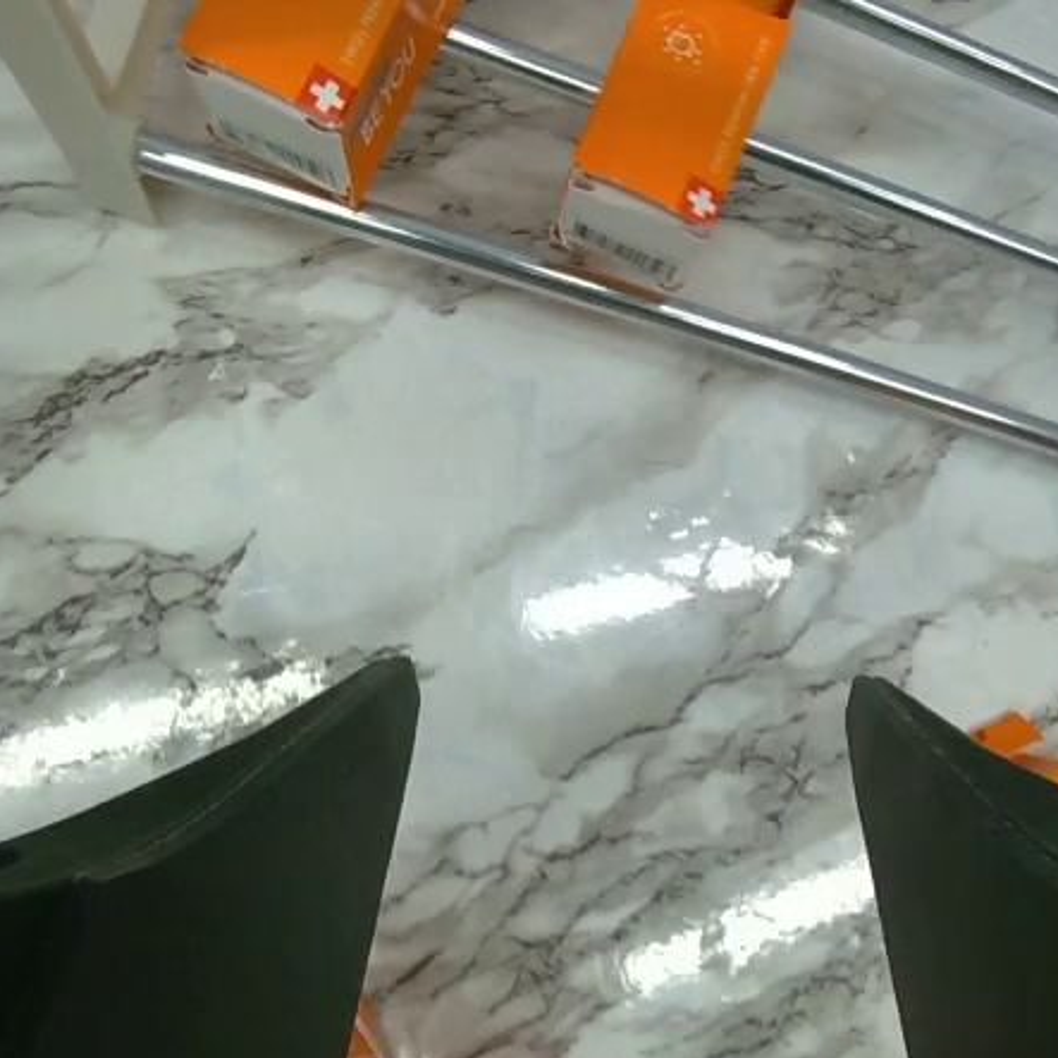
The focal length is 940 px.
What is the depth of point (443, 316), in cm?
26.3
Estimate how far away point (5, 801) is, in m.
0.221
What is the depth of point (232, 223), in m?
0.250
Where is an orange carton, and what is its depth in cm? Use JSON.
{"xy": [693, 70], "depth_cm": 21.8}
